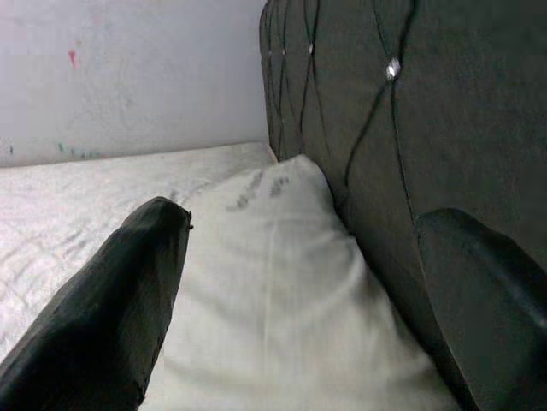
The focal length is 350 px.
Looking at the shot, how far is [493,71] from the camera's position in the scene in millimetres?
201

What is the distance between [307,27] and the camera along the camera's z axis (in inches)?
24.13

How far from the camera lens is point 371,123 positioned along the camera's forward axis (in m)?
0.379

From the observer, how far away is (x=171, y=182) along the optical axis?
106.4cm

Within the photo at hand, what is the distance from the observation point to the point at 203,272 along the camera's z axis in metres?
0.346

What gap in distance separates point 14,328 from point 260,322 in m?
0.469

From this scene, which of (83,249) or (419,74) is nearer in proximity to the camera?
(419,74)

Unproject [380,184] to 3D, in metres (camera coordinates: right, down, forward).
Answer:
(0.114, -0.018, 0.374)

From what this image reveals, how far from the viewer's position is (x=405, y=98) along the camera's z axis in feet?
0.989

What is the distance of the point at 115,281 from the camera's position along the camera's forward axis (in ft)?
0.206

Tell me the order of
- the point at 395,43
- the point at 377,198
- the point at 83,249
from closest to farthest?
1. the point at 395,43
2. the point at 377,198
3. the point at 83,249

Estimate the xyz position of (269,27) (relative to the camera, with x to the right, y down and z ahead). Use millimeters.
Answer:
(-13, -510, 1031)

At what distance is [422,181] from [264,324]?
0.172 m

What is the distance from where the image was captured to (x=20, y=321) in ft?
1.781

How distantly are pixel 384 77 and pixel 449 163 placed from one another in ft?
0.426

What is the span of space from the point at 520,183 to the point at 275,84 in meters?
0.926

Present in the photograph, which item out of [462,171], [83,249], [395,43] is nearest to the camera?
[462,171]

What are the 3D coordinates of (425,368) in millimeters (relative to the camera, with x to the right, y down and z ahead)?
(100, 111, 232)

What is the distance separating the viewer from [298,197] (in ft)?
1.603

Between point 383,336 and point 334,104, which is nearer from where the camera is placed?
point 383,336

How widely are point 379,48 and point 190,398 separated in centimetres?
34.0

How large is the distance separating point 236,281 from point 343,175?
9.74 inches

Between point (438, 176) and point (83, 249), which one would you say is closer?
point (438, 176)
